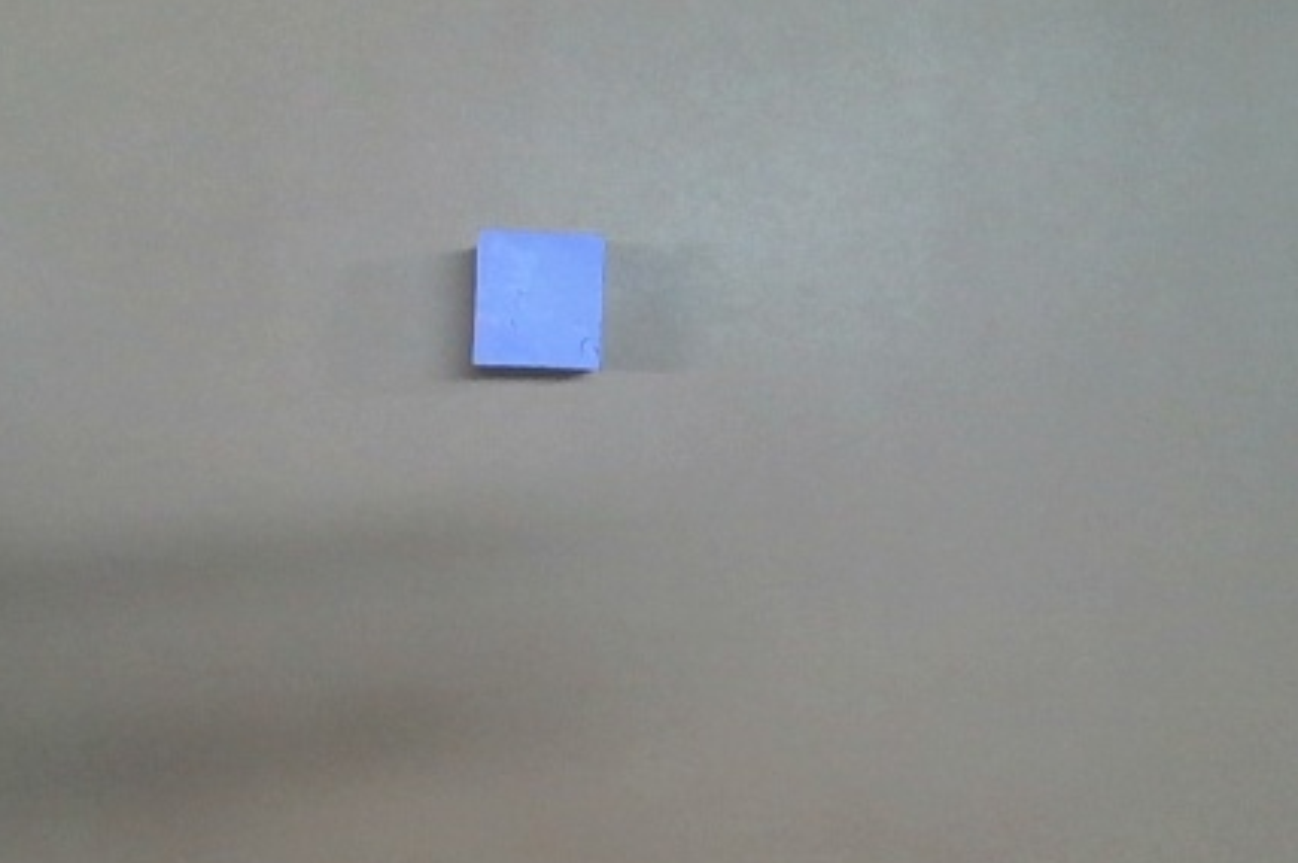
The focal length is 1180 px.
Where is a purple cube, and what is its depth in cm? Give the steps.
Location: (536, 305)
Endpoints: (536, 368), (541, 231)
Size in pixels = √((541 − 536)² + (368 − 231)²) = 137 px
Real size ≈ 6.3 cm
Distance from the camera = focal length × real size ÷ size in pixels = 1180 × 6.3 ÷ 137 = 54.3 cm
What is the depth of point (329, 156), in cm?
59.3
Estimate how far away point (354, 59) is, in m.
0.583
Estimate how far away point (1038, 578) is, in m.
0.630
